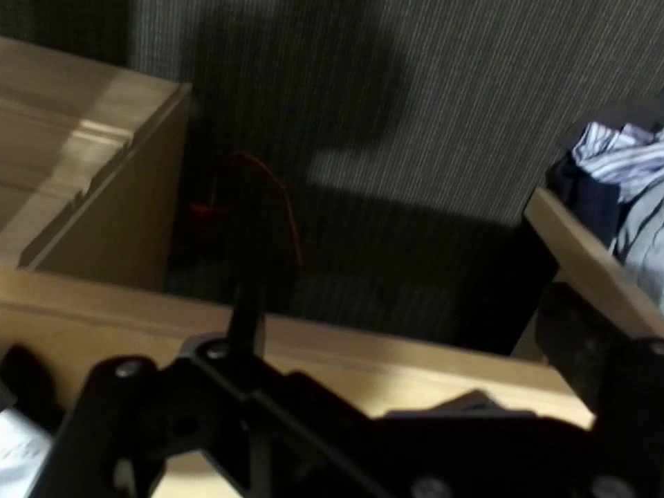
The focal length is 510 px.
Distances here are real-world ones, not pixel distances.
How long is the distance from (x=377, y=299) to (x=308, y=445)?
114.1cm

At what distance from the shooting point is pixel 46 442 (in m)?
0.259

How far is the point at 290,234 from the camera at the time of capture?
3.650 feet

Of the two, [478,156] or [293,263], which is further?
[293,263]

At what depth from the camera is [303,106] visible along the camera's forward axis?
3.164 feet

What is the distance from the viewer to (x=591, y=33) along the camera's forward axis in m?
0.913

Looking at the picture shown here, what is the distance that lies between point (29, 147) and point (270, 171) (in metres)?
0.527

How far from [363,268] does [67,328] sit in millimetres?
936

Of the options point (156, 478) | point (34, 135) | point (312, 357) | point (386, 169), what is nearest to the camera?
point (156, 478)

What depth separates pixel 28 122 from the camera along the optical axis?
0.604 meters

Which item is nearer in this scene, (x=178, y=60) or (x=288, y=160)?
(x=178, y=60)

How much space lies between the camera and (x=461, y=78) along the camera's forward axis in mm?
946

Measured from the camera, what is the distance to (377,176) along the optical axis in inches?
41.19

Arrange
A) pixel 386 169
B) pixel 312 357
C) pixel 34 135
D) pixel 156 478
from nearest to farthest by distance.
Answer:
pixel 156 478
pixel 312 357
pixel 34 135
pixel 386 169

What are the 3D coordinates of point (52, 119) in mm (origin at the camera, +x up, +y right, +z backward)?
(165, -355, -630)

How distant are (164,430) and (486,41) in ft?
3.126

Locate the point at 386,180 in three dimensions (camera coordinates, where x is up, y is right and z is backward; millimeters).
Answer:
(142, 112, -1051)

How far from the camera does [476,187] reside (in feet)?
3.497

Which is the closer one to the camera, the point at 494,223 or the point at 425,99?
the point at 425,99

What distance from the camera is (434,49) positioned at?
0.918m

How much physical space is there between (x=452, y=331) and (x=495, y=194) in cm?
37.2

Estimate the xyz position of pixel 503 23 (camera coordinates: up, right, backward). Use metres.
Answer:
(0.393, 0.296, -0.898)

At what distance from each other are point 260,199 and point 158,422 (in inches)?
38.37
